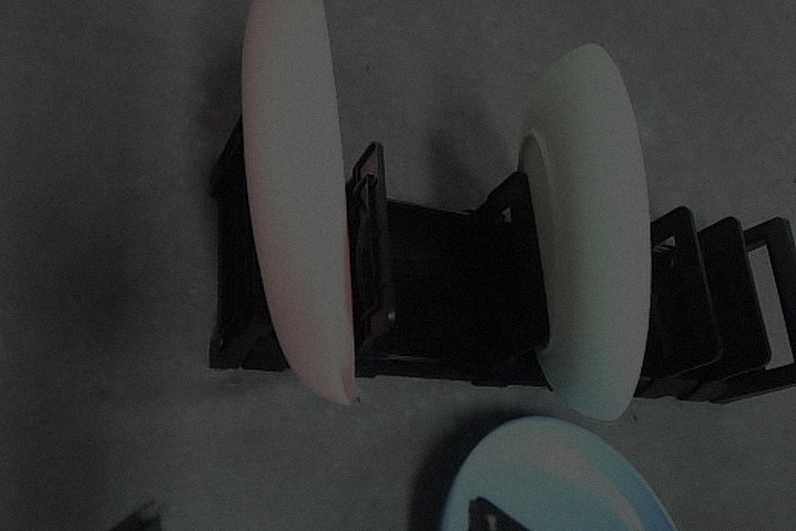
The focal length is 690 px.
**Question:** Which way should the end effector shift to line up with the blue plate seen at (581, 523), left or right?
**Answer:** Right for the blue plate seen at (581, 523).

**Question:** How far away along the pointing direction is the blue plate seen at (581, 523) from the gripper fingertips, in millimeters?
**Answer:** Roughly 264 mm.

